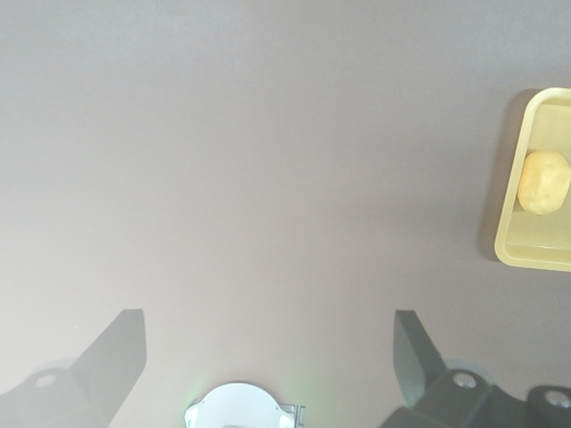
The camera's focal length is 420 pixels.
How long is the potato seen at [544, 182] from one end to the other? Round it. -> 3 inches
